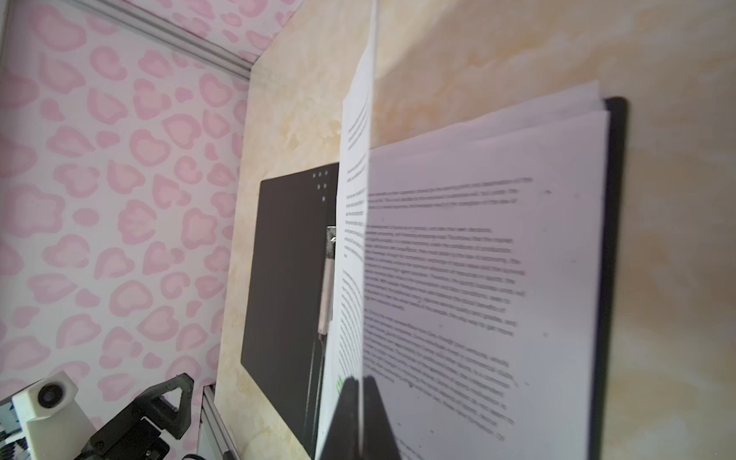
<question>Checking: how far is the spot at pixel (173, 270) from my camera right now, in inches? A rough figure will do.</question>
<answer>24 in</answer>
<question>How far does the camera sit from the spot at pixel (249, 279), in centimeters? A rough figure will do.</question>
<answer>51 cm</answer>
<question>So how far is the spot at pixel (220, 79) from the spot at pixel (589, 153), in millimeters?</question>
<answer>764 mm</answer>
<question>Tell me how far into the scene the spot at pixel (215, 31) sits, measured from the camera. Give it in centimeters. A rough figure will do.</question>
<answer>59 cm</answer>
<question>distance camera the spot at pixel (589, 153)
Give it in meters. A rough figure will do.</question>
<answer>0.15 m</answer>
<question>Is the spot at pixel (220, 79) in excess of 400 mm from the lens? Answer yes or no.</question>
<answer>yes</answer>
